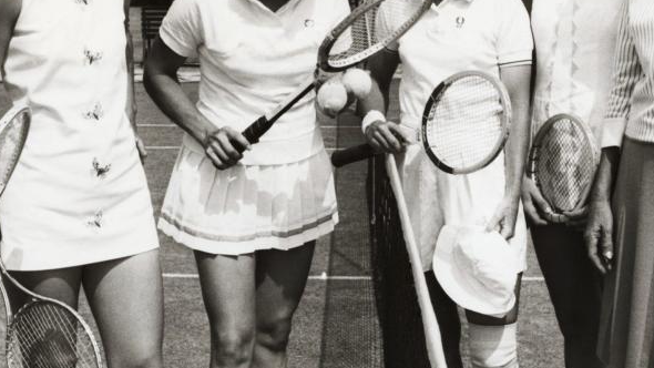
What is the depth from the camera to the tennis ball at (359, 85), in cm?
334.7
